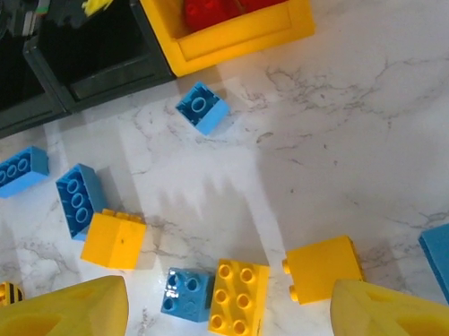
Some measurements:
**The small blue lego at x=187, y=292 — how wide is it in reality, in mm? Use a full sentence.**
The small blue lego at x=187, y=292 has a width of 35 mm.

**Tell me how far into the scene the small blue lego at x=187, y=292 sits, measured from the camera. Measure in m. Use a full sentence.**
The estimated depth of the small blue lego at x=187, y=292 from the camera is 0.246 m.

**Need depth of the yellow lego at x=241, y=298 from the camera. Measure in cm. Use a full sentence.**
The estimated depth of the yellow lego at x=241, y=298 from the camera is 22.8 cm.

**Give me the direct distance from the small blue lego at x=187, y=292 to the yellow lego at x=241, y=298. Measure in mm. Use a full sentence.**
The distance separating the small blue lego at x=187, y=292 and the yellow lego at x=241, y=298 is roughly 41 mm.

